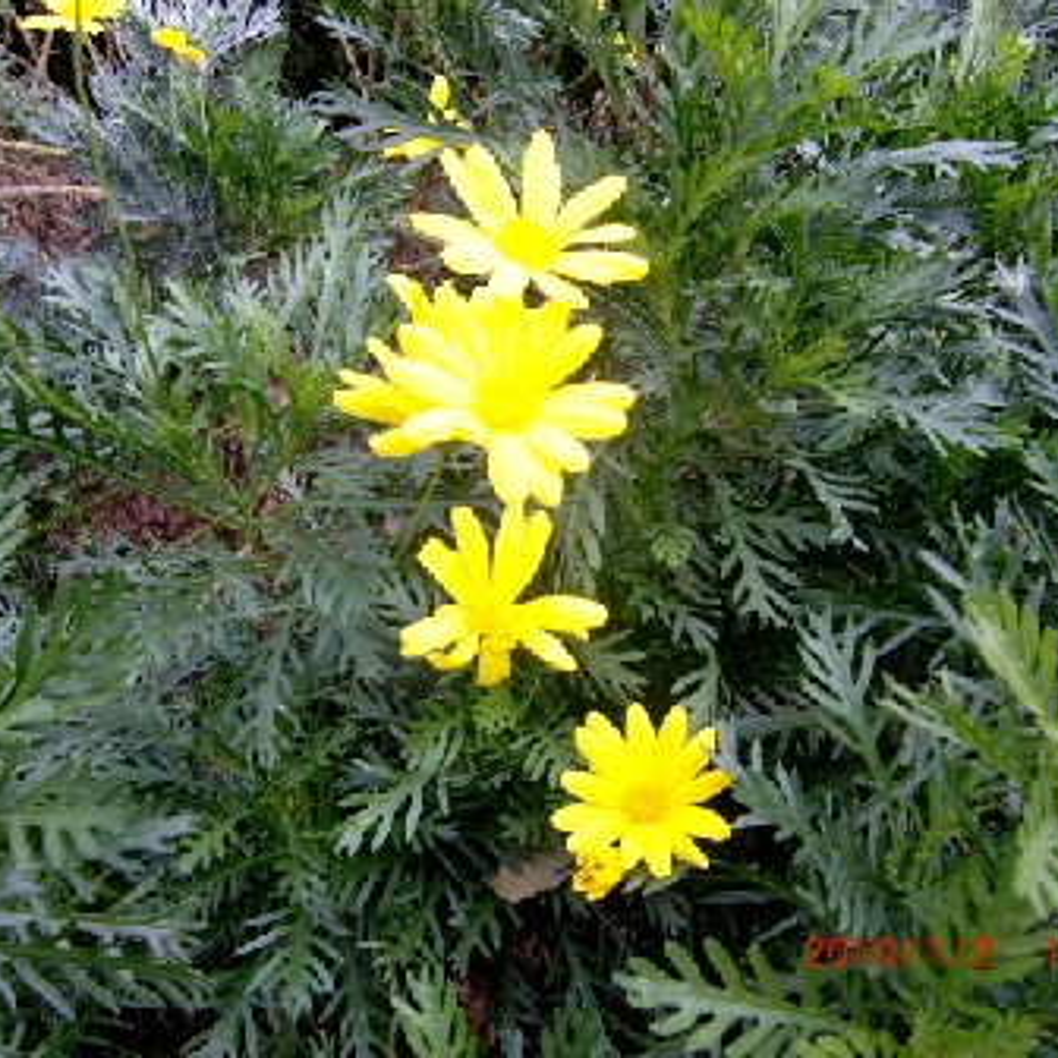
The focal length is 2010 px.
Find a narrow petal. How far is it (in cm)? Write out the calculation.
Location: (599, 266)
Edge pixels: (552, 266), (647, 269)
Span in pixels = √((647 - 552)² + (269 - 266)²) = 95 px
Actual span ≈ 2.5 cm
Distance = focal length × actual span / span in pixels = 2010 × 2.5 / 95 = 52.9 cm
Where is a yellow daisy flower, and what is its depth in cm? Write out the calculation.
Location: (489, 388)
Edge pixels: (341, 373), (625, 426)
Span in pixels = √((625 - 341)² + (426 - 373)²) = 289 px
Actual span ≈ 7.3 cm
Distance = focal length × actual span / span in pixels = 2010 × 7.3 / 289 = 50.8 cm
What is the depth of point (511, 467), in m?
0.497
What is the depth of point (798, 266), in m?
0.576
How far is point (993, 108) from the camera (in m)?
0.620
